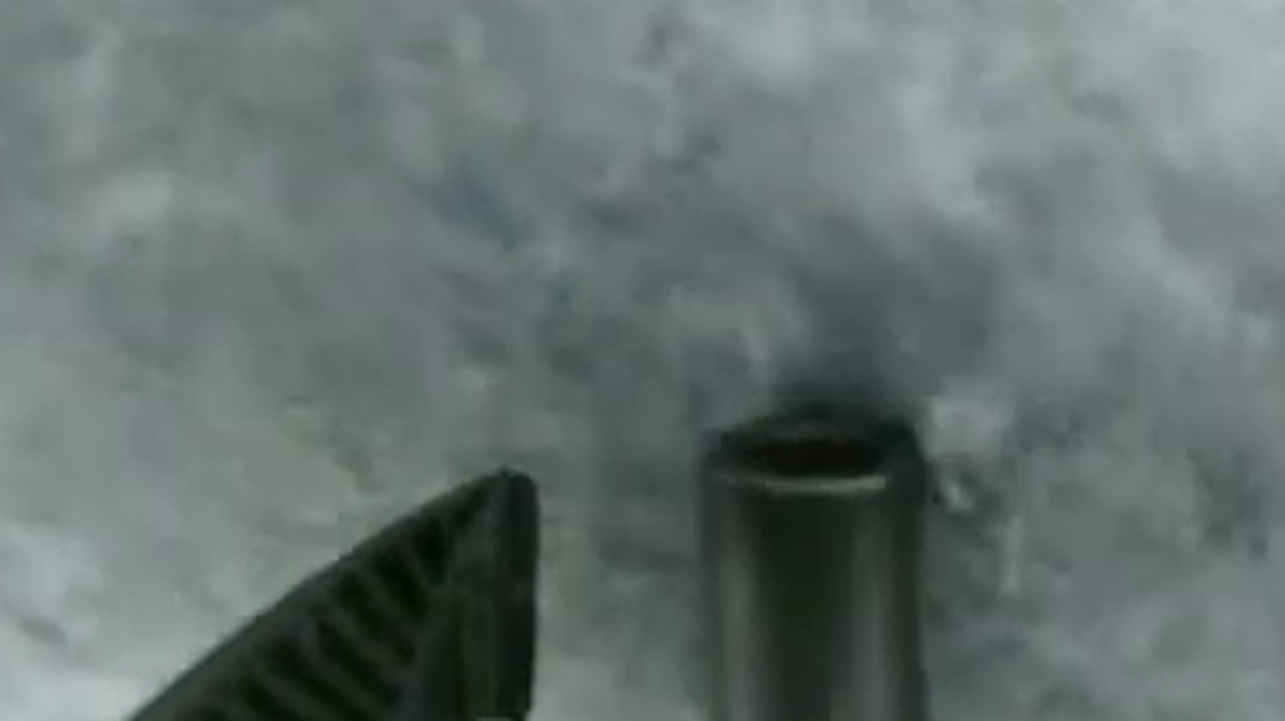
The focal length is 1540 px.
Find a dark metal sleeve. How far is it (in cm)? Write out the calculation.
Pixel: (818, 644)
Endpoints: (709, 642), (921, 642)
Size in pixels = 921 - 709 = 212 px
Actual size ≈ 1.8 cm
Depth = focal length * actual size / size in pixels = 1540 * 1.8 / 212 = 13.1 cm
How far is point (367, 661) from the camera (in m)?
0.10
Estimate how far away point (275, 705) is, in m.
0.10
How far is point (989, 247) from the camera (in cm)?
12.5
